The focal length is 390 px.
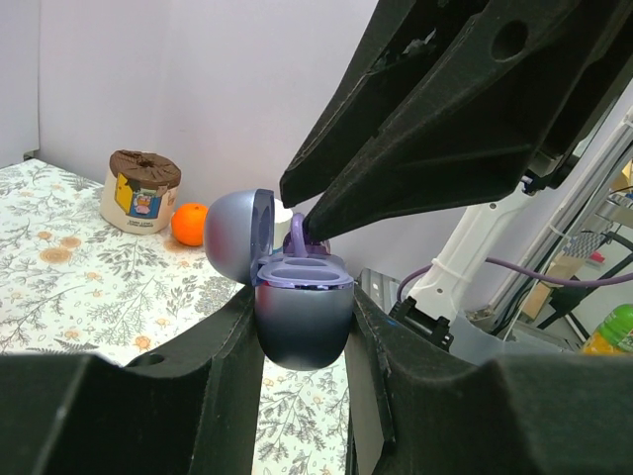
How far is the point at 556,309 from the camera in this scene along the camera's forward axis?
68.16 inches

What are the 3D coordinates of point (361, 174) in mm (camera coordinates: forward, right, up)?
(121, 16, 21)

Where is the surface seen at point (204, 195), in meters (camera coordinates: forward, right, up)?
(0.817, -0.220, 0.096)

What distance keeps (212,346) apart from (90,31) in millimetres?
839

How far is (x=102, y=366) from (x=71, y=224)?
2.352ft

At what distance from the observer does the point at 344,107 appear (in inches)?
5.19

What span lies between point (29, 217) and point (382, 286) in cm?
65.1

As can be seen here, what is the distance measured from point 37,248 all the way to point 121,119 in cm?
32.7

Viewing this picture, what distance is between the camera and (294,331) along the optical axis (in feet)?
0.323

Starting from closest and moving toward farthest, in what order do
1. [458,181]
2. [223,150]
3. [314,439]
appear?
[458,181] < [314,439] < [223,150]

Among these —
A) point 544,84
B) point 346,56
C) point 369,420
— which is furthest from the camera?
point 346,56

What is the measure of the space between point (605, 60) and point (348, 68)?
0.078 meters

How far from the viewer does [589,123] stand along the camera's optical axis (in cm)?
13.1

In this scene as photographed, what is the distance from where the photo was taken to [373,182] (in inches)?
4.86

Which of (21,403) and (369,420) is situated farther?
(369,420)

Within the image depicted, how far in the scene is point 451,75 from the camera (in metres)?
0.105

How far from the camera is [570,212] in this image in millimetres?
706

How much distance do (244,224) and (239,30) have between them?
26.25 inches

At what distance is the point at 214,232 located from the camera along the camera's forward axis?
125 millimetres

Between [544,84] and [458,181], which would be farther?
[458,181]

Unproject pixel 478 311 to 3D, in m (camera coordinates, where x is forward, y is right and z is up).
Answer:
(0.837, 0.367, -0.152)

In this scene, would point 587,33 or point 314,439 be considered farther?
point 314,439

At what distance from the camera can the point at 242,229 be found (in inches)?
4.81
